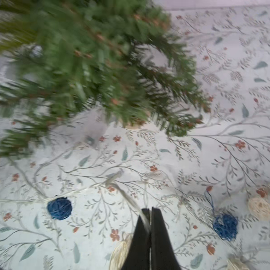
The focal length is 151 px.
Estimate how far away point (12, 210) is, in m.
0.318
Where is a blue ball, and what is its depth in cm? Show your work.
Pixel: (59, 208)
Edges: (49, 213), (71, 203)
Apparent span = √((71 − 49)² + (213 − 203)²) = 24 px
Physical span ≈ 4.8 cm
Depth = focal length × physical span ÷ apparent span = 151 × 4.8 ÷ 24 = 30.2 cm
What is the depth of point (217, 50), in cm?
37.0
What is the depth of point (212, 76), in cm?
34.3
